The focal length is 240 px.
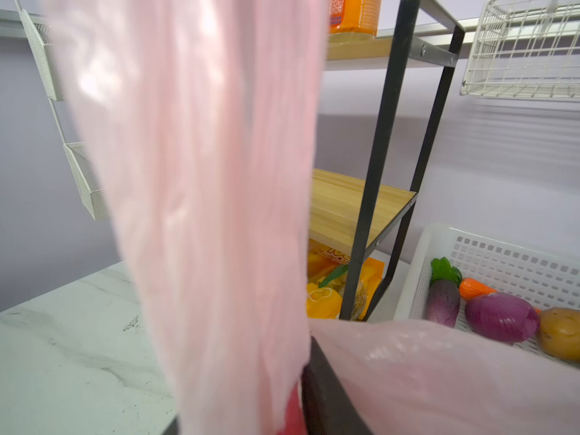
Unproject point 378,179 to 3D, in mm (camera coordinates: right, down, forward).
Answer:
(75, -31, 218)

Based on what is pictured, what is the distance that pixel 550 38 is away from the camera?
342 mm

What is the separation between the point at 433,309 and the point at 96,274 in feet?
1.959

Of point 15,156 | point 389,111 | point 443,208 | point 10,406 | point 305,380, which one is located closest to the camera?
point 305,380

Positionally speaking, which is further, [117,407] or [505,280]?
[505,280]

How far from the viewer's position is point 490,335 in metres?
0.363

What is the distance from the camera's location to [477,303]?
380 millimetres

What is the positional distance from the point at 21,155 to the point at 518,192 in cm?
80.9

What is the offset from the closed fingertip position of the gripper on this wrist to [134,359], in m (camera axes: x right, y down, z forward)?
(-0.203, 0.135, 0.223)

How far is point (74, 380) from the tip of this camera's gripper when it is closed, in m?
0.359

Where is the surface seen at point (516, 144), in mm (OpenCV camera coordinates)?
(346, -107, 414)

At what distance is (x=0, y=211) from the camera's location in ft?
1.162

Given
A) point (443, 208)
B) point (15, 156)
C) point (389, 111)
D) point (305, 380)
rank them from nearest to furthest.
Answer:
1. point (305, 380)
2. point (389, 111)
3. point (15, 156)
4. point (443, 208)

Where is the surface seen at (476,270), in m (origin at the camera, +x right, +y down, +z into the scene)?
(0.312, 0.083, 0.452)

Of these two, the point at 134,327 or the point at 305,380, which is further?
the point at 134,327

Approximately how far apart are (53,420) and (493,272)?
0.640 metres

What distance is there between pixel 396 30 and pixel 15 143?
54.3 cm

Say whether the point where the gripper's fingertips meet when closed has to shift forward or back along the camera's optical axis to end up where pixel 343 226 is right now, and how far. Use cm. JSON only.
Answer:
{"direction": "forward", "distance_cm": 20.1}

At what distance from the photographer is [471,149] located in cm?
44.8

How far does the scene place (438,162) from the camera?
48.4 cm

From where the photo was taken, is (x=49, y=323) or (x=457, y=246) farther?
(x=457, y=246)

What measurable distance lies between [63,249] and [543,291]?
83.0cm

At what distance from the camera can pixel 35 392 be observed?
272mm

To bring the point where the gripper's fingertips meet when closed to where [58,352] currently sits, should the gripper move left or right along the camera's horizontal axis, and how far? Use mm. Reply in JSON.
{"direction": "left", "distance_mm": 315}

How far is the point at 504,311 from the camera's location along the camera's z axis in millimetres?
357

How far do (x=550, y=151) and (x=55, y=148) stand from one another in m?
0.787

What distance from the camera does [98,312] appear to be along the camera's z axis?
375 millimetres
